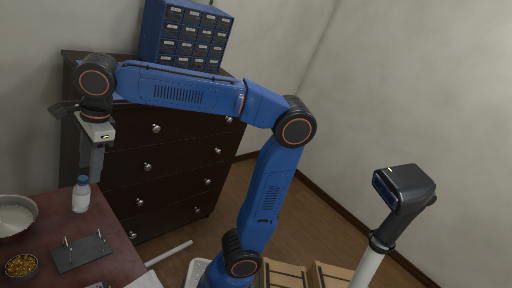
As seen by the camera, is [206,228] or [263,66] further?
[263,66]

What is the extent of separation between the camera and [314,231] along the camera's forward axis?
2.298 meters

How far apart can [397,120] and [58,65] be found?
6.885 ft

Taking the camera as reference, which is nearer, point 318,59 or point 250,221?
point 250,221

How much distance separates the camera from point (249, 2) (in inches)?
69.11

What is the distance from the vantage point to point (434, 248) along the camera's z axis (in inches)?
84.50

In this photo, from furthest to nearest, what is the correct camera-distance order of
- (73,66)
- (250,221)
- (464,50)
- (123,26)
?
(464,50) → (123,26) → (73,66) → (250,221)

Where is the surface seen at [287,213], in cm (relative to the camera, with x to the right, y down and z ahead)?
(25.1, 55.4, 236.5)

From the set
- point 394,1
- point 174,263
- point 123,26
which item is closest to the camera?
point 123,26

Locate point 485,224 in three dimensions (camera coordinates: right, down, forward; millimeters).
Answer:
(1487, 521, 1923)

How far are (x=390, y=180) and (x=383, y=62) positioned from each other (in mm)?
1885

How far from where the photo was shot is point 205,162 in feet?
5.231

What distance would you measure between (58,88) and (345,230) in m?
2.189

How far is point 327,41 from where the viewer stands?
2452 millimetres

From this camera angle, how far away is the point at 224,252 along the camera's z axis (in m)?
1.090

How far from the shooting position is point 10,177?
1.386 metres

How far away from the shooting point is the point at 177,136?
4.362 feet

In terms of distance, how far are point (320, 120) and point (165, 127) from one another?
5.442 ft

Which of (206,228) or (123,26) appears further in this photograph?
(206,228)

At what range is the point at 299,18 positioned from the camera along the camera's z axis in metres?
2.155

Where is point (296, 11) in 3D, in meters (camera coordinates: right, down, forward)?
(0.285, -0.932, 2.089)

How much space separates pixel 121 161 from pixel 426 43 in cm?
200.6

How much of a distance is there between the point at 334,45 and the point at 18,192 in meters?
2.294
